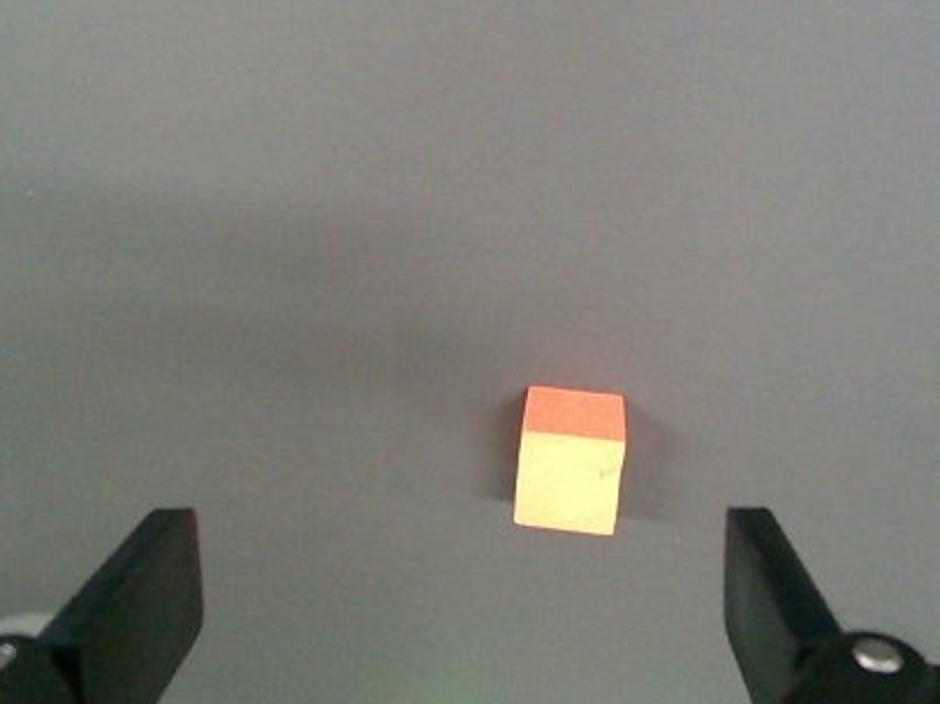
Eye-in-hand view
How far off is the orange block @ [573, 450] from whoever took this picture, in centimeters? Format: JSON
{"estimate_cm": 51.5}
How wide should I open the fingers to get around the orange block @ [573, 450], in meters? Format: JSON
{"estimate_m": 0.059}
